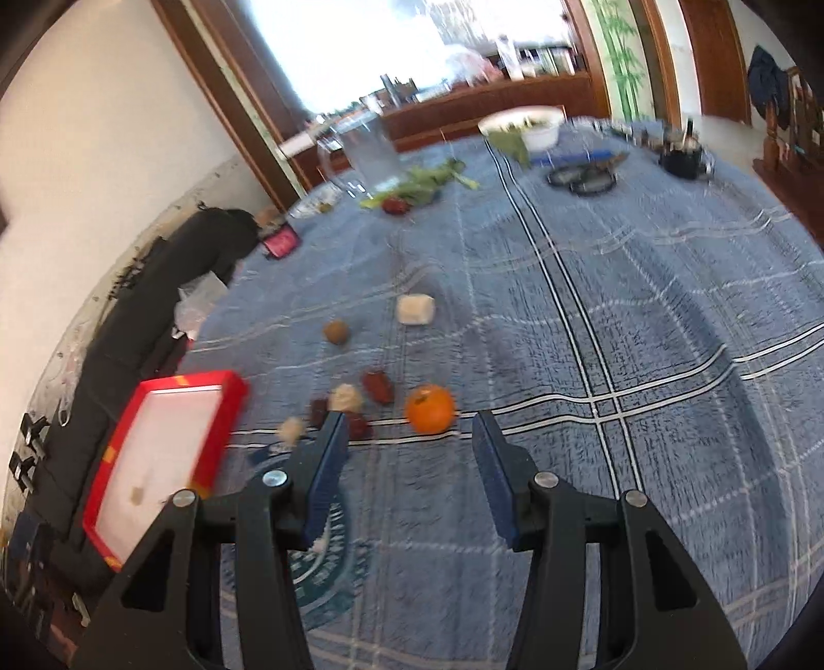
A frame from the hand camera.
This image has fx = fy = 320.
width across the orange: 0.030 m
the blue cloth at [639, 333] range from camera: 0.177 m
